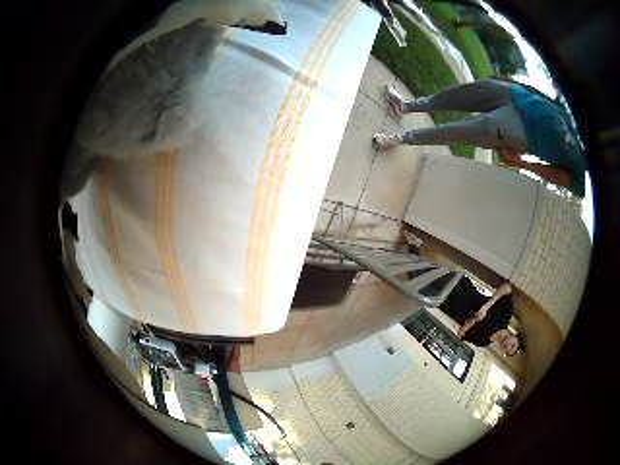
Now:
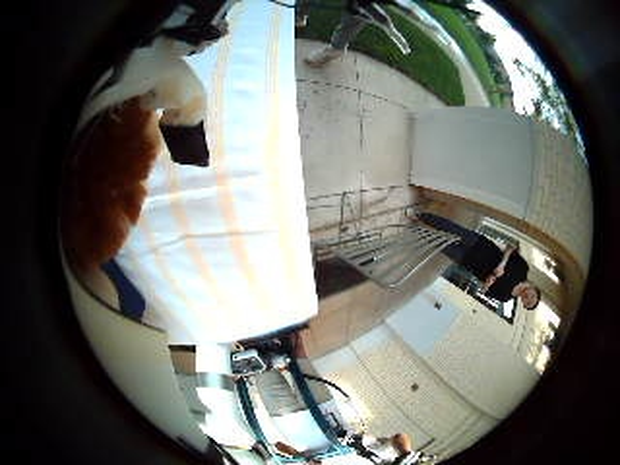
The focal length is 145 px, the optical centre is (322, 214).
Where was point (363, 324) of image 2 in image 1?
[309, 350]
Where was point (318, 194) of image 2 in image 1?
hidden
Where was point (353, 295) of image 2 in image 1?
[309, 317]
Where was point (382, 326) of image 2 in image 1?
[329, 357]
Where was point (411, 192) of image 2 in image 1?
[400, 230]
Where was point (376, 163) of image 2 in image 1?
[378, 186]
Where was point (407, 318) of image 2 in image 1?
[357, 356]
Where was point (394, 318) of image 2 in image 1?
[343, 352]
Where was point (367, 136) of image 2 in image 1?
[379, 156]
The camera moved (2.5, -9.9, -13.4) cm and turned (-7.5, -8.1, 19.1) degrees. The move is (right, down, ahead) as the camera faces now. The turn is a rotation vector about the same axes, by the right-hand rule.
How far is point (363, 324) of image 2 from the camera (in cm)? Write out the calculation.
Match in image 1: (309, 350)
Lens distortion: too large to triangulate
Depth by eye ≈ 200.3 cm
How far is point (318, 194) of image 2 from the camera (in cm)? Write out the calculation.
Match in image 1: hidden, so can't triangulate
Depth by eye ≈ 102.1 cm
